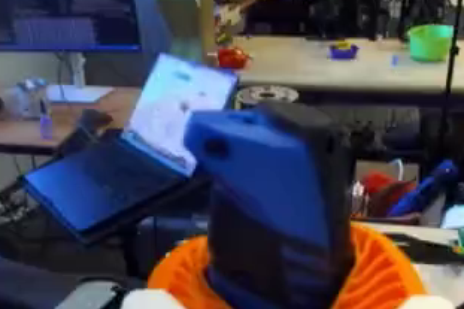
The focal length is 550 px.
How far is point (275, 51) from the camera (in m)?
2.670
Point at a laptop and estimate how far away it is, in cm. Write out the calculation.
Location: (96, 188)
Endpoints: (60, 220), (227, 72)
Apparent span = √((227 - 60)² + (220 - 72)²) = 223 px
Real span ≈ 42.3 cm
Depth = focal length · real span / apparent span = 550 · 42.3 / 223 = 104.3 cm
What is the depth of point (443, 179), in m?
1.108
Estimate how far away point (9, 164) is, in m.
2.897
